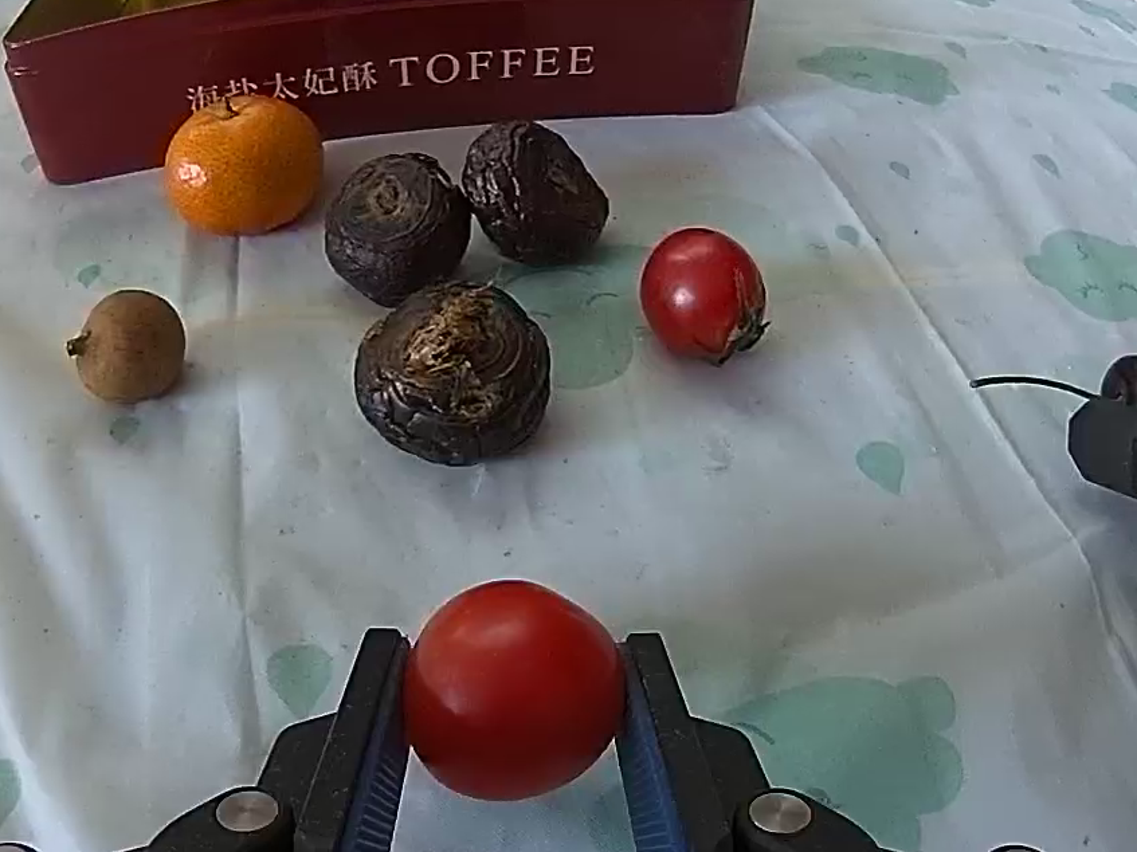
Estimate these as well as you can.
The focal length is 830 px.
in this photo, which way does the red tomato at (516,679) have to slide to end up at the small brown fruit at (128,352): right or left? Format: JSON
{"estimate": "left"}

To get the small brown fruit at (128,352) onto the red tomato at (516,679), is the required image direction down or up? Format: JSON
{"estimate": "down"}

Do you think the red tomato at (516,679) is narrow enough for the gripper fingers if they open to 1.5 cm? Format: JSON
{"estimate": false}

